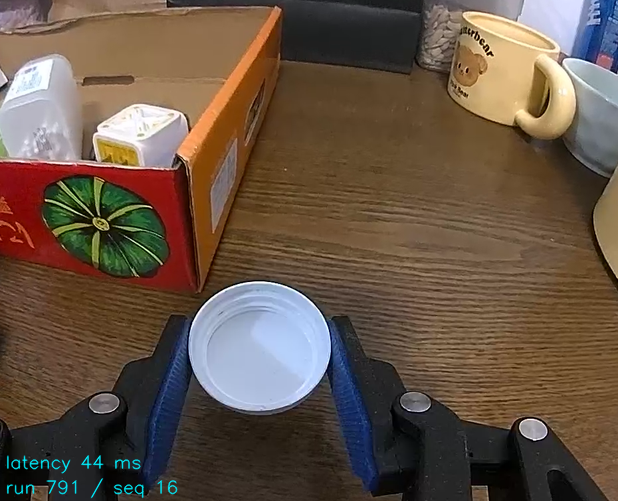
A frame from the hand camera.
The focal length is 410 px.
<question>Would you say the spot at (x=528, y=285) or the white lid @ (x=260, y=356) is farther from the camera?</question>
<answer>The spot at (x=528, y=285).</answer>
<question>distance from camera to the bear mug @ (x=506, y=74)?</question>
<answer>0.28 m.</answer>
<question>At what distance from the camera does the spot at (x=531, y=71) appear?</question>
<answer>0.27 m.</answer>
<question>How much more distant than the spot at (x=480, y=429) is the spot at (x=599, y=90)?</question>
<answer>0.21 m.</answer>
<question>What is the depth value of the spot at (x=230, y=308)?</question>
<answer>0.12 m.</answer>
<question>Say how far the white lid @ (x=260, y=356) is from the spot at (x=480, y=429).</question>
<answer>0.06 m.</answer>
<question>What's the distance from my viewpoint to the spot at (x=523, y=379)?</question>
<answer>0.16 m.</answer>
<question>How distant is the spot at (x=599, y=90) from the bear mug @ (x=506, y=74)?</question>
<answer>0.11 m.</answer>
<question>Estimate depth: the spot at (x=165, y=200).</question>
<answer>0.13 m.</answer>
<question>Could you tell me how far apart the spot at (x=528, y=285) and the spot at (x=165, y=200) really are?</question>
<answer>0.18 m.</answer>
